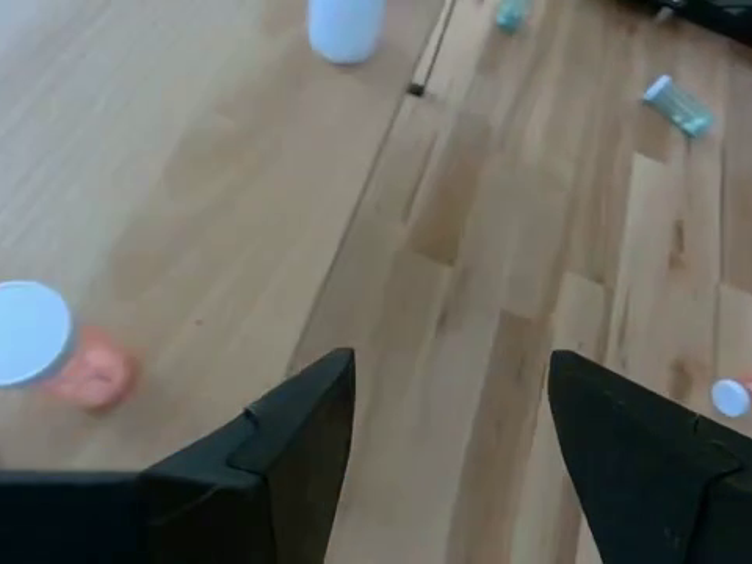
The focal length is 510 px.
Input: If the gripper always grabs whichever remaining object is closest to the camera, would it grab the white bottle at x=345, y=25 earlier than the white cap at x=27, y=339?
Output: no
Input: Scanning the image like a line of English text, which would you come to first, the white cap at x=27, y=339 or the white bottle at x=345, y=25?
Output: the white cap
Input: If you number the objects in this photo along a horizontal line so that the white cap at x=27, y=339 gets a larger number than the white bottle at x=345, y=25, do you start counting from the right or left?
Output: right
Input: Suppose scene points in front of the lens get negative z values. Which object's z is the maximum of the two, the white cap at x=27, y=339 or the white bottle at x=345, y=25?
Output: the white cap
